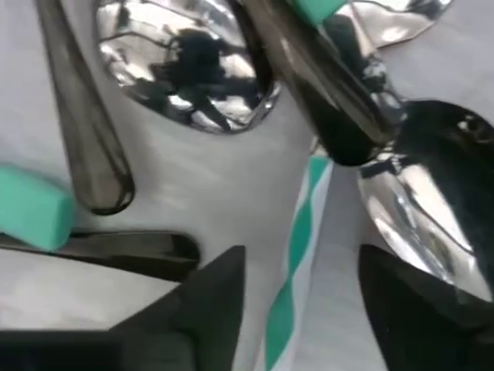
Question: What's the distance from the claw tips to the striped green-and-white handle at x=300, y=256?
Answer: approximately 0.003 meters

